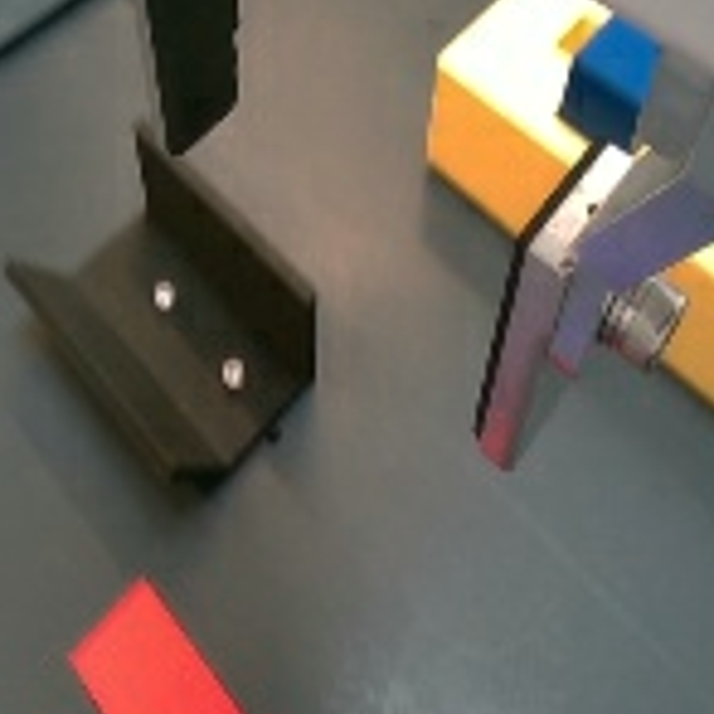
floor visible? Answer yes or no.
Yes.
